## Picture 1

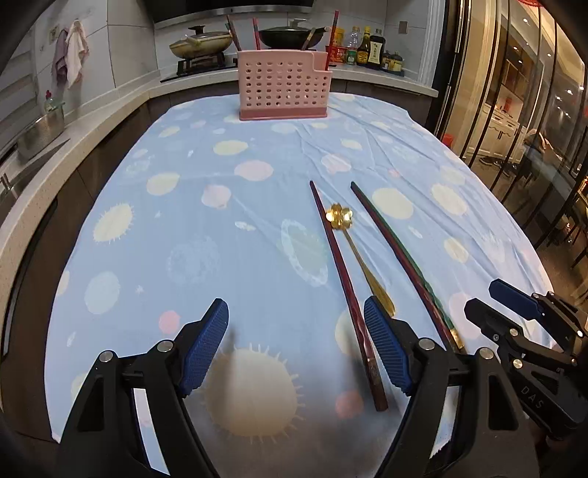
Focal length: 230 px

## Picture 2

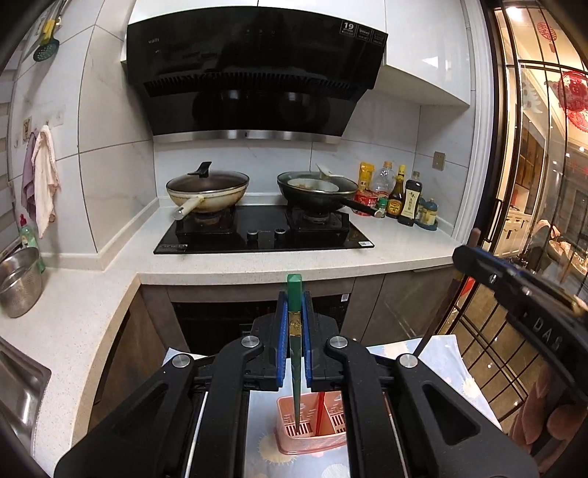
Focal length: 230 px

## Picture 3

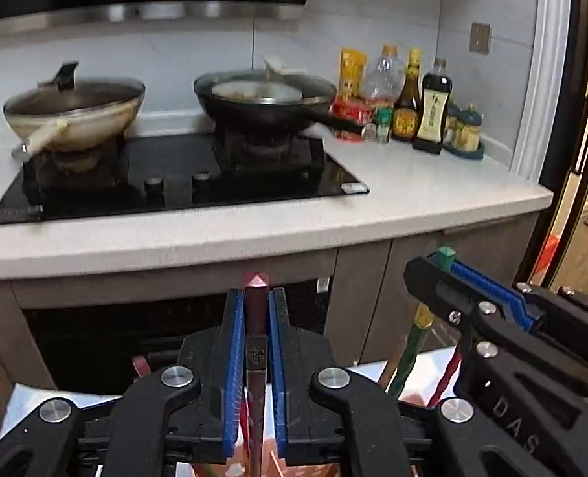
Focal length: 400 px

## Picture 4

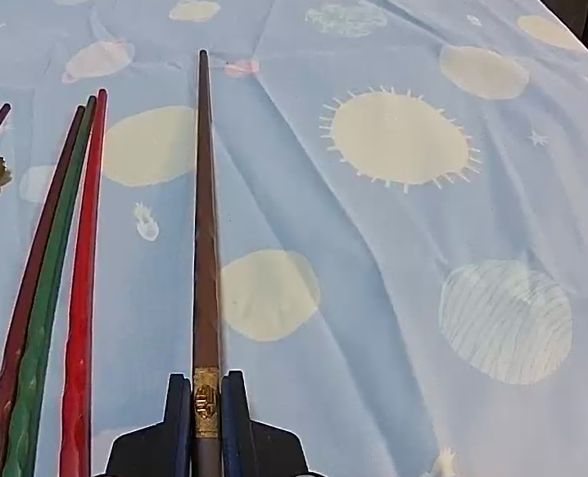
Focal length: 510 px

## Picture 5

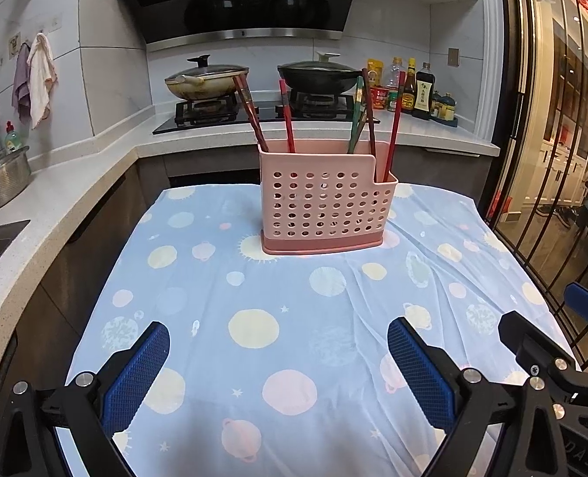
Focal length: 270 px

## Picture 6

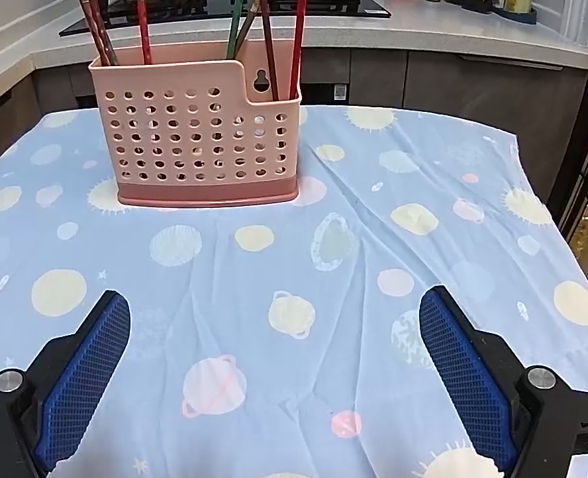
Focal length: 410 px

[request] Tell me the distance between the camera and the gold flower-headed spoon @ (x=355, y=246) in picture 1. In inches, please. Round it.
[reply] 8 inches
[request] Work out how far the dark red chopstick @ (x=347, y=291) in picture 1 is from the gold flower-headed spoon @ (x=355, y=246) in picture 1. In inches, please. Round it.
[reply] 2 inches
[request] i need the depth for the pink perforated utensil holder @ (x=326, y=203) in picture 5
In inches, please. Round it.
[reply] 13 inches
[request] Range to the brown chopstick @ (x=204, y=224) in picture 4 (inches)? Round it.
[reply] 7 inches
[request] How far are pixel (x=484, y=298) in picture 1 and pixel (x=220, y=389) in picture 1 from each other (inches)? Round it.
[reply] 10 inches
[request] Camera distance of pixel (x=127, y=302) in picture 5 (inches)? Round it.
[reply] 11 inches
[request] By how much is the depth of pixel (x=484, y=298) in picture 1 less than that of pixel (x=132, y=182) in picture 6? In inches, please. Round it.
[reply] 8 inches
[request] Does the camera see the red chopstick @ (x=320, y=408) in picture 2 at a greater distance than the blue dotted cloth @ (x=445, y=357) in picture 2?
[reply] no
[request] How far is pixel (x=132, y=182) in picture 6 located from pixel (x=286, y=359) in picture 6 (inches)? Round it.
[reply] 9 inches
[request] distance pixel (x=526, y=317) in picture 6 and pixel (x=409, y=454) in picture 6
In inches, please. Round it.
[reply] 6 inches
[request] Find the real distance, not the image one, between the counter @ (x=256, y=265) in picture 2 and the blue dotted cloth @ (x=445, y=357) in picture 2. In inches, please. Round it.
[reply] 23 inches
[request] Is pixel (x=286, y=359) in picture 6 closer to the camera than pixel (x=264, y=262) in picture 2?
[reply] yes
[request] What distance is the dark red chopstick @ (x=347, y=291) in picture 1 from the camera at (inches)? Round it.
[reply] 7 inches
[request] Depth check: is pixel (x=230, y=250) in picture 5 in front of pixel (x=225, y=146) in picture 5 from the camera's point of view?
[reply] yes
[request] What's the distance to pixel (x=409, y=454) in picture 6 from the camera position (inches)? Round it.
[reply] 9 inches
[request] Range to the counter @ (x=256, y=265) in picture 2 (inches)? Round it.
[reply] 25 inches
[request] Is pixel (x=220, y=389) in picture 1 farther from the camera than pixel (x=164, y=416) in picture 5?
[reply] no
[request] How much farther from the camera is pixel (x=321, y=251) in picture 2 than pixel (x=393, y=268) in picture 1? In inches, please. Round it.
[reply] 22 inches
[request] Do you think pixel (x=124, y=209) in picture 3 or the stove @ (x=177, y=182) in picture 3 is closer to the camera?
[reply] pixel (x=124, y=209) in picture 3
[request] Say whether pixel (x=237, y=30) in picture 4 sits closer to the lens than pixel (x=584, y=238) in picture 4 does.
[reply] no
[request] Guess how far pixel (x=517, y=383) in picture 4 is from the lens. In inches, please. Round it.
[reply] 5 inches
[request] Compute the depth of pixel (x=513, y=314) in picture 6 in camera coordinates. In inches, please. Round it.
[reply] 12 inches
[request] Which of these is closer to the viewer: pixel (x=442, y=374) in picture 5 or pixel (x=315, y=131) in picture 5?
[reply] pixel (x=442, y=374) in picture 5
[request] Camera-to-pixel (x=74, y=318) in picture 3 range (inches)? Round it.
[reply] 25 inches
